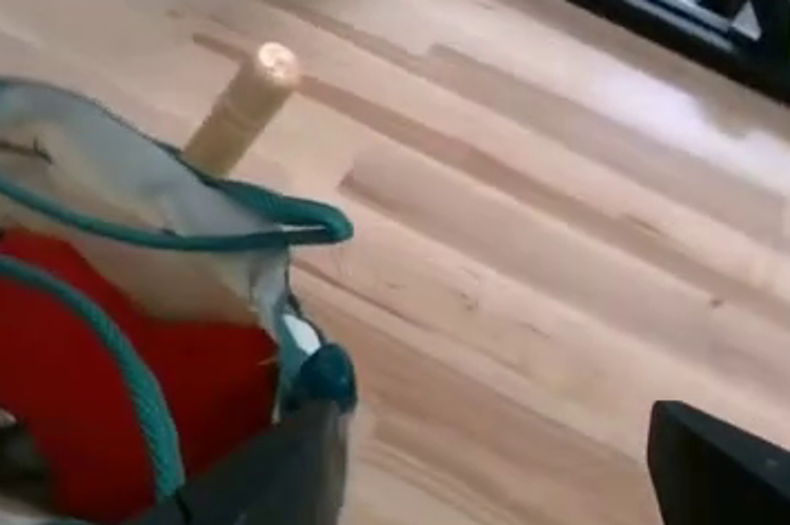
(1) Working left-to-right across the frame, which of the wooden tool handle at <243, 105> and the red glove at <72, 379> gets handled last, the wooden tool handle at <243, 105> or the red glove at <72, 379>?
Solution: the wooden tool handle
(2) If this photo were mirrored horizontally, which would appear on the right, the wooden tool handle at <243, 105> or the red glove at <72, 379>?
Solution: the red glove
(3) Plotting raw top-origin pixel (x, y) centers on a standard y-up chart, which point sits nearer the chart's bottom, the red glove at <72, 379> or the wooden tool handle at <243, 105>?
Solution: the wooden tool handle
